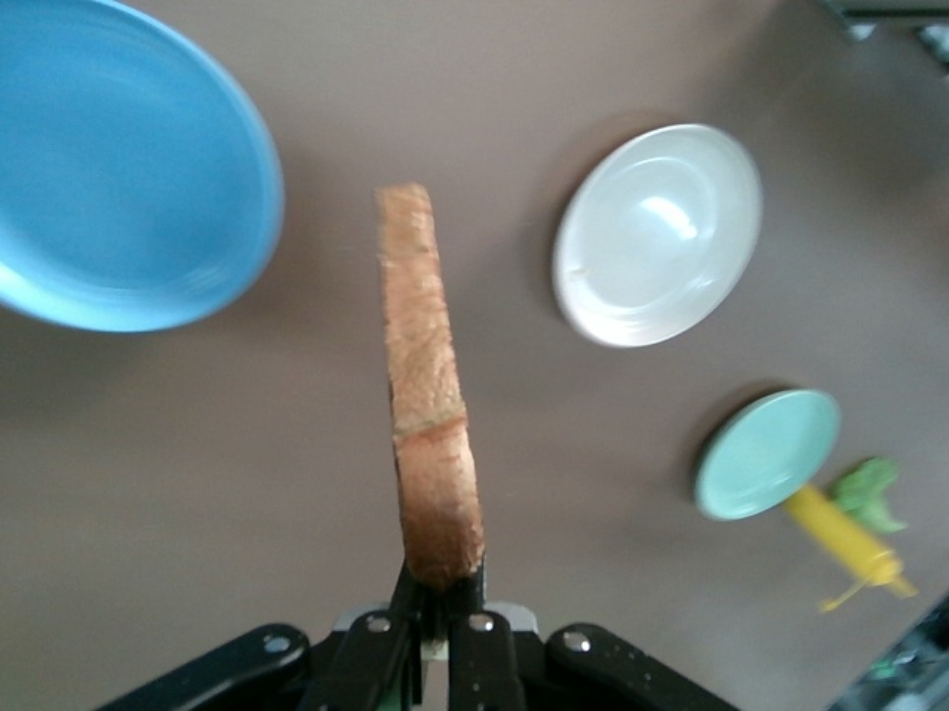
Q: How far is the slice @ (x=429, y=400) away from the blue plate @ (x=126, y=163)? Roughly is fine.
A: My estimate is 0.33m.
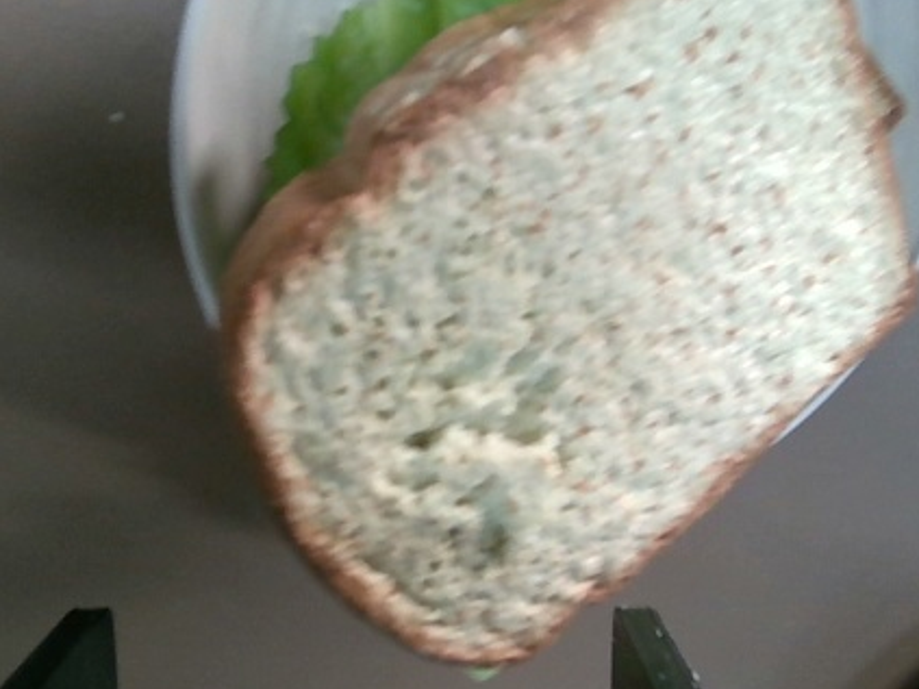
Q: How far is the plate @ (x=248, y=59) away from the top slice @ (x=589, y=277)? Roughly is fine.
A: My estimate is 0.08m.
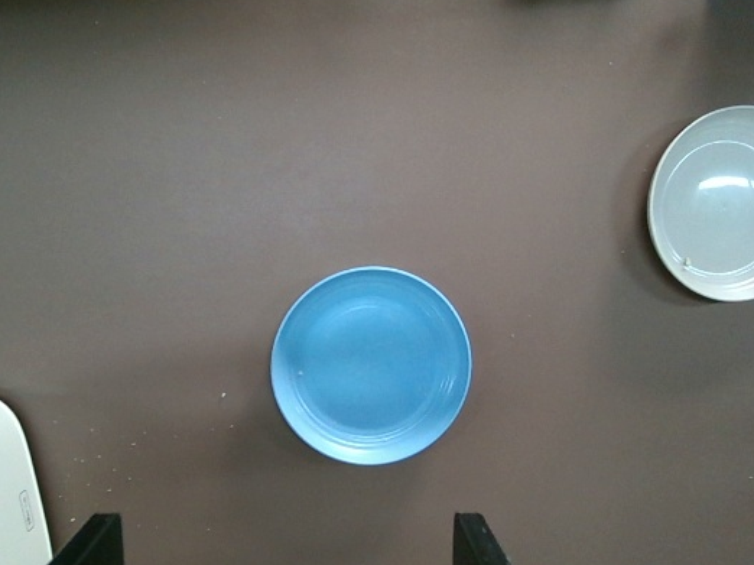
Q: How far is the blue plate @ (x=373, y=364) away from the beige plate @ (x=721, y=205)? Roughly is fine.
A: My estimate is 0.40m.
